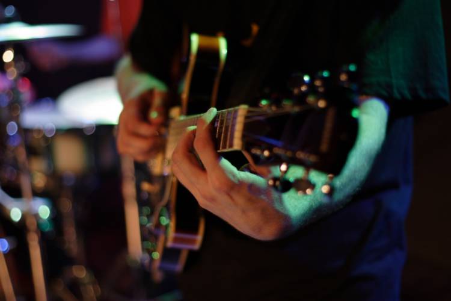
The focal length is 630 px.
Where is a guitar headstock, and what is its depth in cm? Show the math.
Pixel: (305, 124)
Edges: (255, 162), (356, 87)
Span in pixels = sqrt((356 - 255)^2 + (162 - 87)^2) = 126 px
Real span ≈ 17.0 cm
Depth = focal length * real span / span in pixels = 630 * 17.0 / 126 = 85.0 cm
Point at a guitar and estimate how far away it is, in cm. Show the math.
Pixel: (247, 133)
Edges: (141, 218), (353, 68)
Span in pixels = sqrt((353 - 141)^2 + (218 - 68)^2) = 260 px
Real span ≈ 36.2 cm
Depth = focal length * real span / span in pixels = 630 * 36.2 / 260 = 87.7 cm
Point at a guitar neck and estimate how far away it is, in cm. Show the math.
Pixel: (220, 129)
Edges: (168, 135), (243, 125)
Span in pixels = sqrt((243 - 168)^2 + (135 - 125)^2) = 76 px
Real span ≈ 10.2 cm
Depth = focal length * real span / span in pixels = 630 * 10.2 / 76 = 84.6 cm
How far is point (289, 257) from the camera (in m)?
1.128
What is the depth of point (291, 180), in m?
0.840
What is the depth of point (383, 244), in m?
1.104
